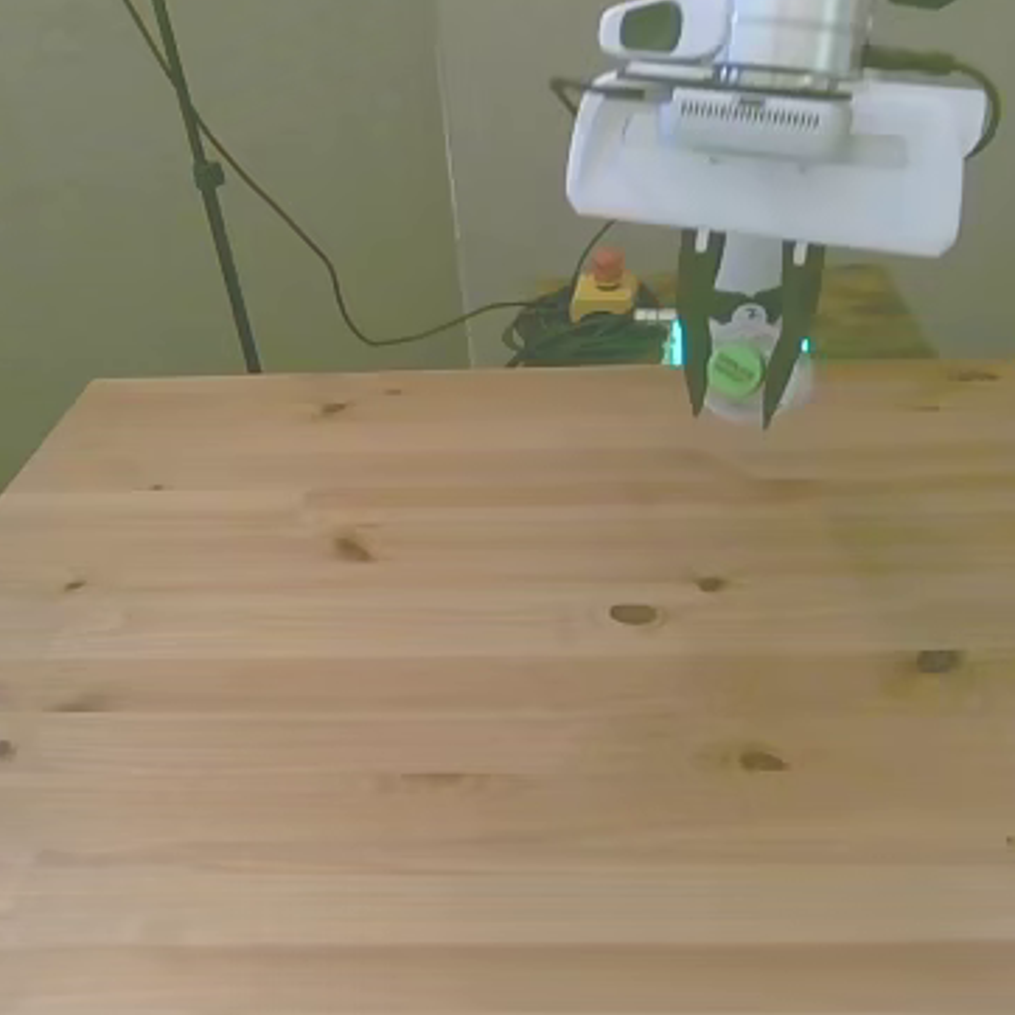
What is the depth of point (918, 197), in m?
0.527
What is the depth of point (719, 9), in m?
0.514
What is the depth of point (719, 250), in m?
0.569
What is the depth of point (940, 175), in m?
0.521
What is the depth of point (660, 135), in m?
0.558
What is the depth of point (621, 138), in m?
0.565
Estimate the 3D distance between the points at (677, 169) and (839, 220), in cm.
8.6
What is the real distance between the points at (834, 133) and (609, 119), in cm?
11.4
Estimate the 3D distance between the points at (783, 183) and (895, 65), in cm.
7.6
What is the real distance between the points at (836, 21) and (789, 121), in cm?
5.2
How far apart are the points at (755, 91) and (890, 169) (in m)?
0.075
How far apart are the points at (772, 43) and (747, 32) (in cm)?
1.3
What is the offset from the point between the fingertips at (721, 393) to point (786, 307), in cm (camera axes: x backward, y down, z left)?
3.2, -4.3, -2.9
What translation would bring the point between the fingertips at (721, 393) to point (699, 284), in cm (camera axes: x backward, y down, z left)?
2.1, -5.7, 1.5
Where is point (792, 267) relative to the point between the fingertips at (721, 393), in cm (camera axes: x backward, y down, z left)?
3.8, -6.3, -3.1
